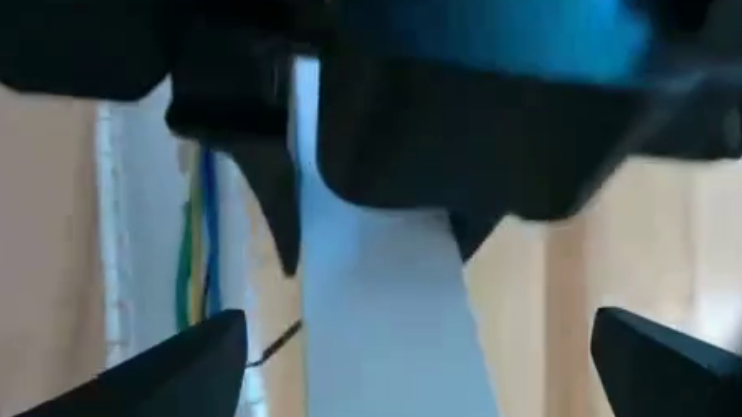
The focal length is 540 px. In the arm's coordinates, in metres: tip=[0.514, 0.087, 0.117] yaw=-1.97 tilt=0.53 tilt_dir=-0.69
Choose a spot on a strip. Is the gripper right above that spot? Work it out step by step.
Strip: pixel (382, 406)
Going straight down, the gripper lands at: (410, 338)
Gap right in the image: about -0.009 m
Gap up in the image: about -0.016 m
Image right, in the arm's axes = (cos(yaw), sin(yaw)) = (cos(-1.97), sin(-1.97)) = (-0.389, -0.921)
Image up, in the arm's axes = (-sin(yaw), cos(yaw)) = (0.921, -0.389)
Move = gap right * image right + gap up * image up = -0.009 * (-0.389, -0.921) + (-0.016) * (0.921, -0.389) = (-0.011, 0.015) m
Goal = tip + move = (0.514, 0.087) + (-0.011, 0.015) = (0.503, 0.102) m
Distance to move = sqrt((-0.011)^2 + 0.015^2) = 0.019 m
Lined up (within 0.02 m)? 0.019 < 0.02, so yes
